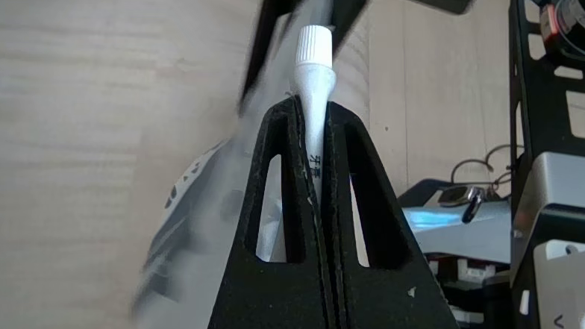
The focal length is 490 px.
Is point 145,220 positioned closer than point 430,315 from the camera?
No

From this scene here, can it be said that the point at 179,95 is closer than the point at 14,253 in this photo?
No

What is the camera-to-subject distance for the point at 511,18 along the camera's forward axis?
55.6 cm

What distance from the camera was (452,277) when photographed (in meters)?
0.876

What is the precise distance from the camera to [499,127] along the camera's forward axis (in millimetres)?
1231

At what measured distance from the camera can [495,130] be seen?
4.018 ft

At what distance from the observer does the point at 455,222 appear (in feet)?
2.686

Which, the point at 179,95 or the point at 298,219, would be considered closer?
the point at 298,219

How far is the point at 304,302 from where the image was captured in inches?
3.18

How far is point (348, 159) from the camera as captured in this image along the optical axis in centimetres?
11.7

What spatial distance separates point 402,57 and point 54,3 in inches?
41.39

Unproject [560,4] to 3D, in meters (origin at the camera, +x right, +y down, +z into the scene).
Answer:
(0.285, -0.172, 0.518)

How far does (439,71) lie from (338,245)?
122.7 centimetres

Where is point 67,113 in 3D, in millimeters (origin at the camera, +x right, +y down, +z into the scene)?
(-119, -27, 248)

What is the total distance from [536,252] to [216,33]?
0.357 metres

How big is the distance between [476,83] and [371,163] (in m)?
1.250

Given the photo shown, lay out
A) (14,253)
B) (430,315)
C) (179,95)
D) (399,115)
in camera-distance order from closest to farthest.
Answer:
(430,315) → (14,253) → (179,95) → (399,115)

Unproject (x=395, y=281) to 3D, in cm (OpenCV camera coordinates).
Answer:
(1.7, 2.0, 8.5)

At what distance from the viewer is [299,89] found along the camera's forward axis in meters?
0.125

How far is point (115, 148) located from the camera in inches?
9.69

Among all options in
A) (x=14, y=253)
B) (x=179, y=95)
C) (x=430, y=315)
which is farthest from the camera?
(x=179, y=95)

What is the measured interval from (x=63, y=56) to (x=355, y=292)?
0.782 feet

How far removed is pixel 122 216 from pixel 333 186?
0.162 metres
